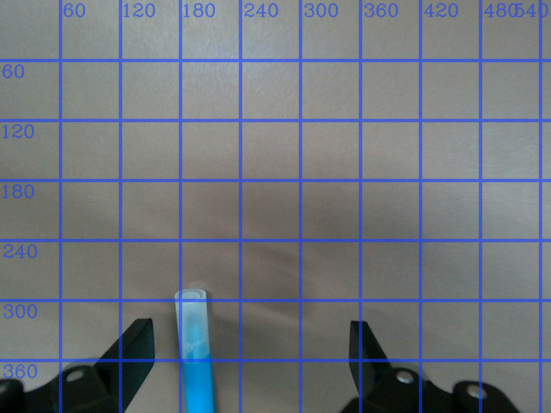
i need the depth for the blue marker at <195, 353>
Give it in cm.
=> 17.3 cm
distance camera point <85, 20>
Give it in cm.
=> 14.2 cm
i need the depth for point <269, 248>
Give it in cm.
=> 16.7 cm
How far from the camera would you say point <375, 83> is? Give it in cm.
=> 14.7 cm
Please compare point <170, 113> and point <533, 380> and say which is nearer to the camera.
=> point <170, 113>
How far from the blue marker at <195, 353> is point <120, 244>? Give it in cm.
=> 6.8 cm
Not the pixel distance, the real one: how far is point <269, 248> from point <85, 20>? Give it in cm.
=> 13.1 cm
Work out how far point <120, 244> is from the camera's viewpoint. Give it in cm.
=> 16.8 cm
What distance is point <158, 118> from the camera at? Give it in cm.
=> 15.2 cm
